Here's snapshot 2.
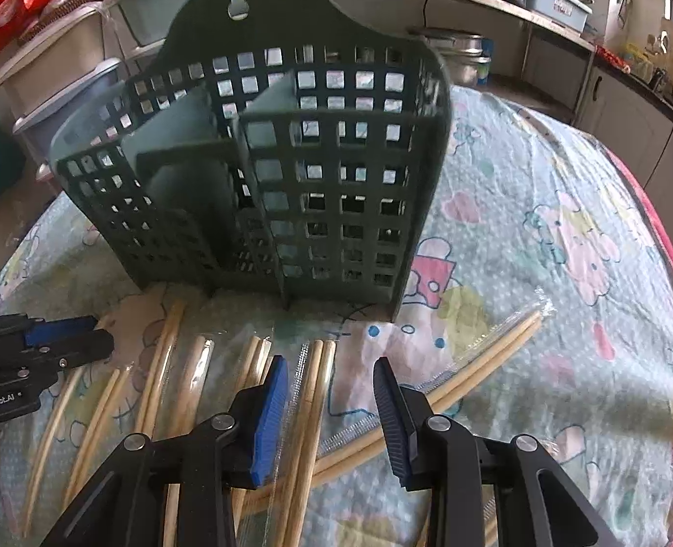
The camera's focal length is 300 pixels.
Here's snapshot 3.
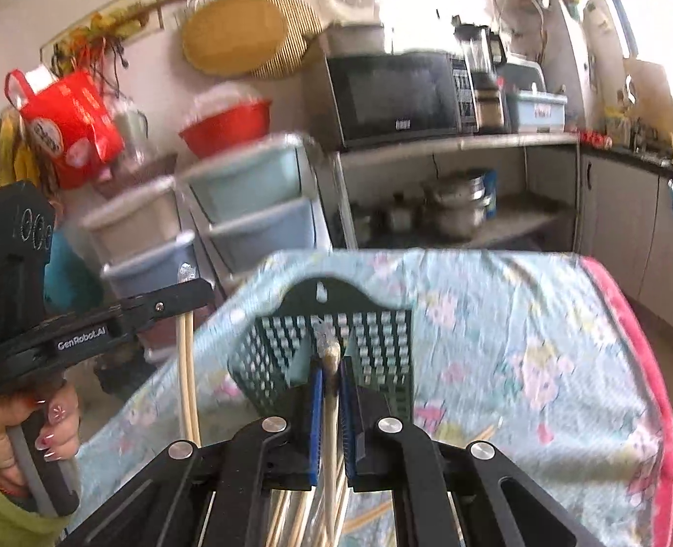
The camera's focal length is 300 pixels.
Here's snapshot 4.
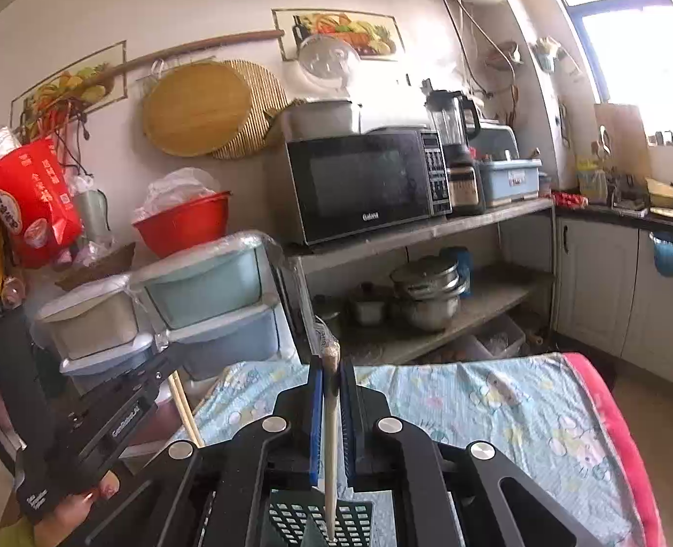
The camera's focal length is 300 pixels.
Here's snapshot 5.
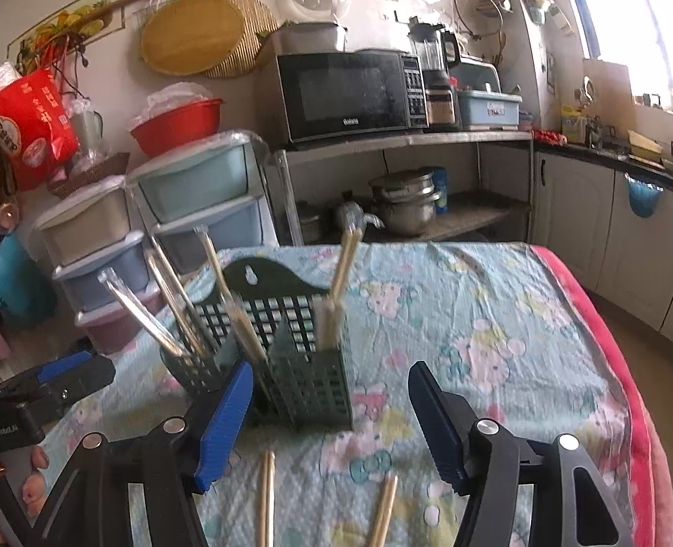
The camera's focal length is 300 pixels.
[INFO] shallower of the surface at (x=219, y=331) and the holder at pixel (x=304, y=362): The holder at pixel (x=304, y=362).
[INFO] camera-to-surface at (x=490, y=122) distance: 103 cm.
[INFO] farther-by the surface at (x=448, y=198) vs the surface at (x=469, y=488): 134 cm.
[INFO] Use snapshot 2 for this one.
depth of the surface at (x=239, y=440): 7 cm.
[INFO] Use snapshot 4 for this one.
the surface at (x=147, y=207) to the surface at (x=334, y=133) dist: 52 cm.
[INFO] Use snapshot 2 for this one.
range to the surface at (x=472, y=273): 17 cm.
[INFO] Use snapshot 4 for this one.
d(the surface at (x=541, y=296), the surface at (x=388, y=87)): 120 cm.
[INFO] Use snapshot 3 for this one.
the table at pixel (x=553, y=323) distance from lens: 36 cm.
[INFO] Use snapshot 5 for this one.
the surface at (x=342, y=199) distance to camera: 115 cm.
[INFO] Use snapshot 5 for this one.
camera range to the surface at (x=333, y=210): 111 cm.
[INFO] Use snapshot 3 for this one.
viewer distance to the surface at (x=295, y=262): 72 cm.
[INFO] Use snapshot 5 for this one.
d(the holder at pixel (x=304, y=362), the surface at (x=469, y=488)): 19 cm.
